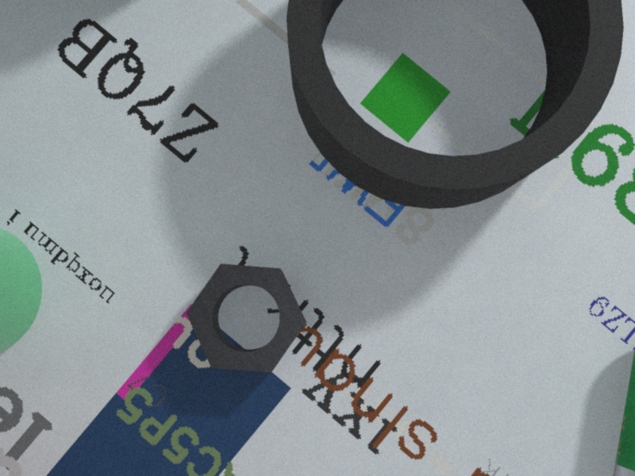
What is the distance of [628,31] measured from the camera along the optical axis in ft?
0.990

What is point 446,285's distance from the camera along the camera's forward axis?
29.5 cm

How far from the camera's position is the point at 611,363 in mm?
293

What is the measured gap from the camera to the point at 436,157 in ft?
0.820

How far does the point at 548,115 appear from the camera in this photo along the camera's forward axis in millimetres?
270

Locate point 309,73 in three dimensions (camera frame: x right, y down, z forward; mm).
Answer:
(-2, -46, 252)

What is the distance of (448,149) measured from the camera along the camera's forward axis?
29.9cm

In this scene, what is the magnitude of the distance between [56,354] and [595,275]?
7.00 inches

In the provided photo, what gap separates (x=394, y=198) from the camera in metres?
0.288

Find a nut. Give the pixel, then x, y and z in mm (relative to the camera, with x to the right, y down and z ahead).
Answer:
[211, 328], at (-33, 28, 277)

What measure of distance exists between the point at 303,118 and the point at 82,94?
75 millimetres

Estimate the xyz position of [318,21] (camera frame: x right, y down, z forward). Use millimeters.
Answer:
(0, -61, 253)

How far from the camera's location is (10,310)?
0.878ft

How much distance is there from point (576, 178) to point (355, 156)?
89 mm

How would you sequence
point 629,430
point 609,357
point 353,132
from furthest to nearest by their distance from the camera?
point 609,357 > point 629,430 > point 353,132

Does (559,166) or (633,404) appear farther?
(559,166)

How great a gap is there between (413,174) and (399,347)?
0.226ft

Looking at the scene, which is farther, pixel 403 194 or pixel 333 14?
pixel 333 14
